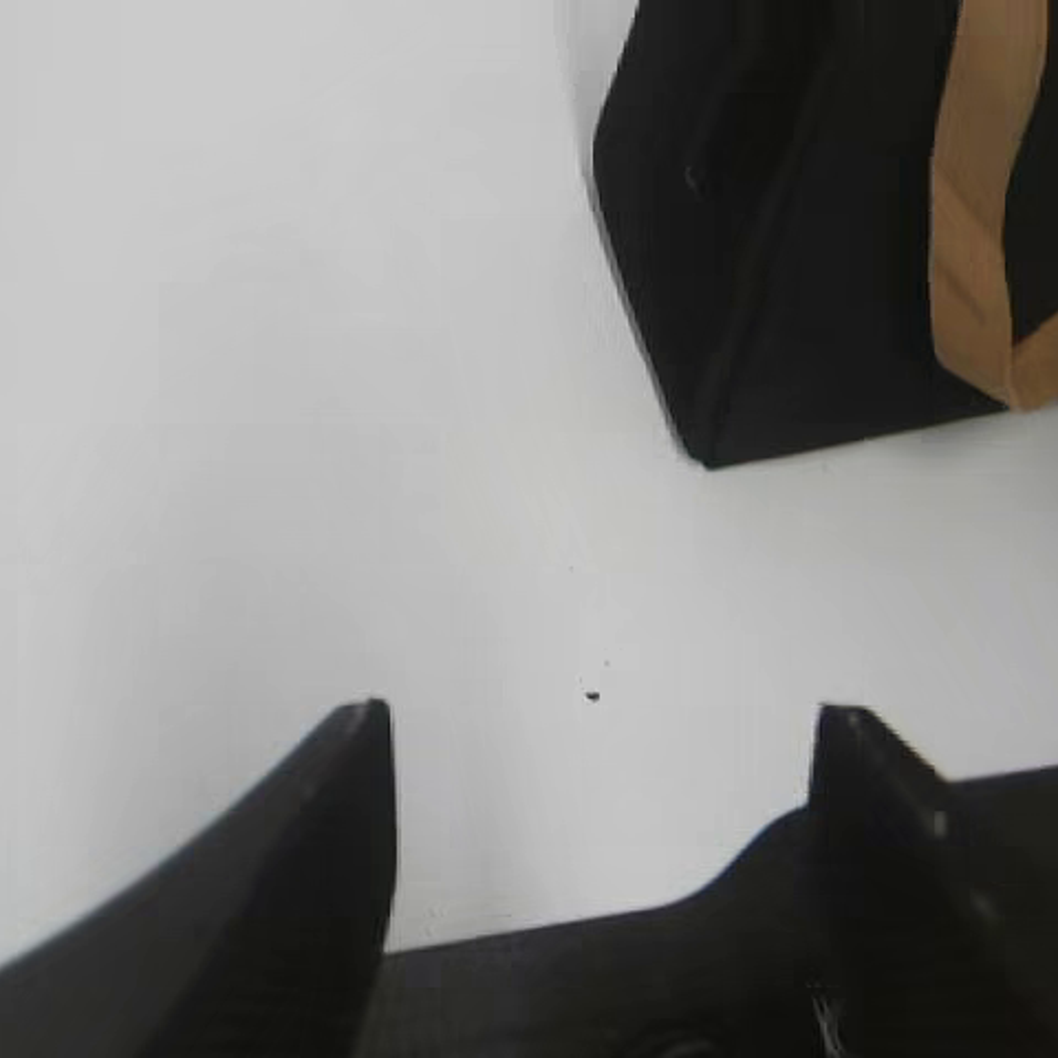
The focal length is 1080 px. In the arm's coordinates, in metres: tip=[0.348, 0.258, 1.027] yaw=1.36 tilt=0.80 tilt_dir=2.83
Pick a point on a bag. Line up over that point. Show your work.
Bag: pixel (765, 144)
Going straight down, the gripper lands at: (512, 933)
Error right in the image ~ 0.054 m
Error up in the image ~ 0.193 m
Image right, in the arm's axes = (cos(yaw), sin(yaw)) = (cos(1.36), sin(1.36)) = (0.209, 0.978)
Image up, in the arm's axes = (-sin(yaw), cos(yaw)) = (-0.978, 0.209)
Move = error right * image right + error up * image up = 0.054 * (0.209, 0.978) + 0.193 * (-0.978, 0.209) = (-0.177, 0.093) m
Target = tip + move = (0.348, 0.258) + (-0.177, 0.093) = (0.171, 0.351) m
Length of the move = sqrt((-0.177)**2 + 0.093**2) = 0.200 m
Lined up before moving (within 0.02 m)? 0.200 >= 0.02, so no
